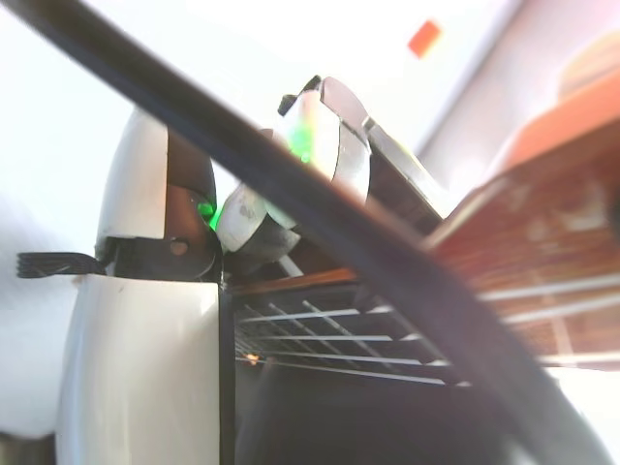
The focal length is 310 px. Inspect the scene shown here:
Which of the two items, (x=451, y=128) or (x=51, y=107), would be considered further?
(x=451, y=128)

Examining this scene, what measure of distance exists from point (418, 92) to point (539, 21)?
0.428ft

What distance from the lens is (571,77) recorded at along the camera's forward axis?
0.292 m

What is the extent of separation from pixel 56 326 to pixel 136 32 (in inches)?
10.92

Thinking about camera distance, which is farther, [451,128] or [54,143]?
[451,128]

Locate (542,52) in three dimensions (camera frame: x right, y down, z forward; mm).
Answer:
(211, -186, 305)

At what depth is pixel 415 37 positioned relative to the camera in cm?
25.7

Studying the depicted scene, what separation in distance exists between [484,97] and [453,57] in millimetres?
75

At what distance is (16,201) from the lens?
183 mm

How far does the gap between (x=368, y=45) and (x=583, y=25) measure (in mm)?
208

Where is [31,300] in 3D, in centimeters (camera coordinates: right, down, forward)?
(-23.9, 4.8, 24.8)

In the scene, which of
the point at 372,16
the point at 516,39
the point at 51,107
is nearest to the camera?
the point at 51,107

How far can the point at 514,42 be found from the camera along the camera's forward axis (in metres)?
0.319

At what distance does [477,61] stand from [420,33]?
0.120m

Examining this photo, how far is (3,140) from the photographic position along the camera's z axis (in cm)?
15.7

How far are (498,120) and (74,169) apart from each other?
0.396m

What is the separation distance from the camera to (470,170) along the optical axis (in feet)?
1.286

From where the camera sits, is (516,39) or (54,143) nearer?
(54,143)

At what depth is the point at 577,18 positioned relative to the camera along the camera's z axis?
27.8 centimetres

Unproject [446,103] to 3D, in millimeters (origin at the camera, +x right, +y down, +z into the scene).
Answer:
(138, -162, 368)

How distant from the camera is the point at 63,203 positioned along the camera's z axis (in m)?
0.203

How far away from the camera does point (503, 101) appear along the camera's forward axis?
345 millimetres

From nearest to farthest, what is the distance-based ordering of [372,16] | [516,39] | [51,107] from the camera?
[51,107]
[372,16]
[516,39]
